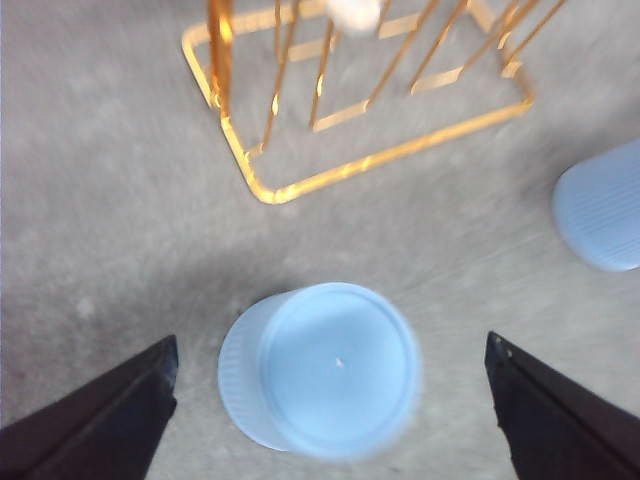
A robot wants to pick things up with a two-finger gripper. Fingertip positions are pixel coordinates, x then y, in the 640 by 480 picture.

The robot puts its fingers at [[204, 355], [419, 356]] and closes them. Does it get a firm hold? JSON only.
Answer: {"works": true}

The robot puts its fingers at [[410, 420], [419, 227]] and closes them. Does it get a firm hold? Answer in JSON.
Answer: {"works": false, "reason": "slips"}

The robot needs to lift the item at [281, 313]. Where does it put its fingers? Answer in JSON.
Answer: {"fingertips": [[306, 273], [330, 478]]}

